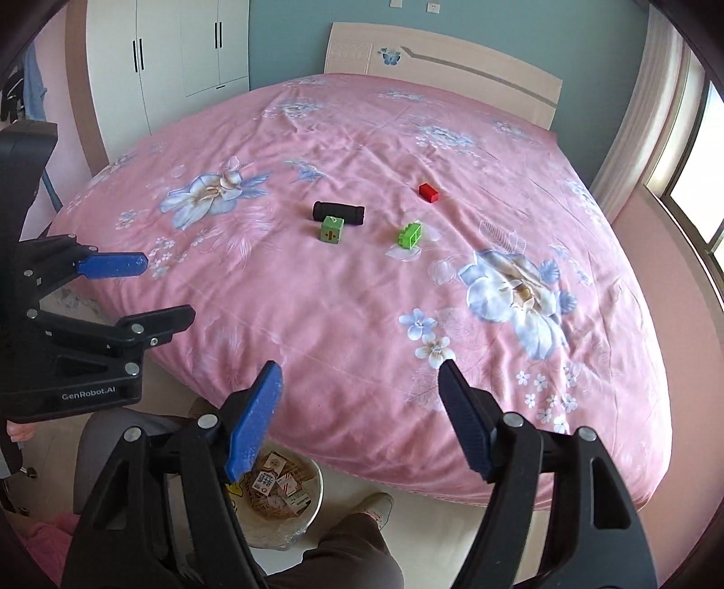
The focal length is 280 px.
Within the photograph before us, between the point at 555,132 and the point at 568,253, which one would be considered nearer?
the point at 568,253

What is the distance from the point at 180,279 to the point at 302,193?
279 mm

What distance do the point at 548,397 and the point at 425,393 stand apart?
18.5 centimetres

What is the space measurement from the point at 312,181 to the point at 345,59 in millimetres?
1944

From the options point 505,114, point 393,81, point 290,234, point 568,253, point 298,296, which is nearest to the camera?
point 298,296

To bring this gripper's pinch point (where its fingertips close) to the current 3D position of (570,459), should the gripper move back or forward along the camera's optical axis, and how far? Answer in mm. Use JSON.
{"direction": "back", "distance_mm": 71}

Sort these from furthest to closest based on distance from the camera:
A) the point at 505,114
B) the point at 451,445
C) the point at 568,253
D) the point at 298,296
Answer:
the point at 505,114
the point at 568,253
the point at 298,296
the point at 451,445

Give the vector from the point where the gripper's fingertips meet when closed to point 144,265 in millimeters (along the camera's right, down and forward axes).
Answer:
(-168, -60, 38)

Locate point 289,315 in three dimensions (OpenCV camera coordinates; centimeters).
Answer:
(-8.6, 2.3, 33.4)

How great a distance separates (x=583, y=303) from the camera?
409 mm

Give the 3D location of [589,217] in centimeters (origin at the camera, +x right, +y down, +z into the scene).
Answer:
(75.6, -26.0, 65.0)

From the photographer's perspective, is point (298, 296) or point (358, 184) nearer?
point (298, 296)

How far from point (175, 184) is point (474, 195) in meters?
0.706

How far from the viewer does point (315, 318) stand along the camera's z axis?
0.336 meters

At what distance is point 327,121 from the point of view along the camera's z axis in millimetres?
814

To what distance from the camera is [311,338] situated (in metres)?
0.320

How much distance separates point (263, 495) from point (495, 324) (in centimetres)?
69.3

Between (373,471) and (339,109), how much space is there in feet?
3.845

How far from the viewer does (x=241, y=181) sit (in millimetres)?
521

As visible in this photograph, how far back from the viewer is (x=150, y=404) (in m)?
0.688

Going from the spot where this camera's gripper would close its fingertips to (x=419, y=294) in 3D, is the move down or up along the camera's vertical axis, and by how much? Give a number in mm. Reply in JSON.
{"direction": "up", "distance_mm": 40}

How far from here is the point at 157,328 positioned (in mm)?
119

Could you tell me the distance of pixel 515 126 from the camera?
125.8cm

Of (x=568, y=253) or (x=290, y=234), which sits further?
(x=568, y=253)

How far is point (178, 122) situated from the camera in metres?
0.836

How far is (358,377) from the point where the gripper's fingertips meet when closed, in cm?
17.8

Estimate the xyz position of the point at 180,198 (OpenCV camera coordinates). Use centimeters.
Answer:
(-38.2, -20.9, 47.7)
